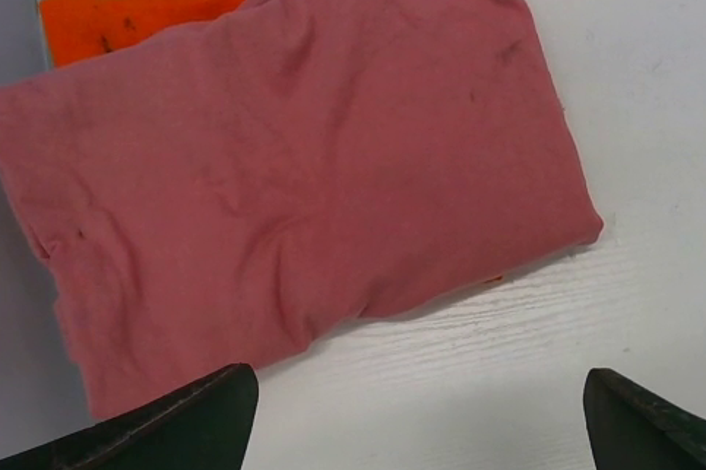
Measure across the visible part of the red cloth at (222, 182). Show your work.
Physical size ≈ 28.2 cm
Edges: (36, 253), (543, 61)
Size in pixels = sqrt((543 - 36)^2 + (253 - 61)^2) = 542 px
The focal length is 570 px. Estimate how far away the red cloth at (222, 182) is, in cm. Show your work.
Depth = focal length * physical size / size in pixels = 570 * 28.2 / 542 = 29.7 cm
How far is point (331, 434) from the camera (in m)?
0.336
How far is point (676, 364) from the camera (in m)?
0.317
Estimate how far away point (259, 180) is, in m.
0.312
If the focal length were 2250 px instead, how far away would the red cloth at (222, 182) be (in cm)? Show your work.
Depth = focal length * physical size / size in pixels = 2250 * 28.2 / 542 = 117.1 cm
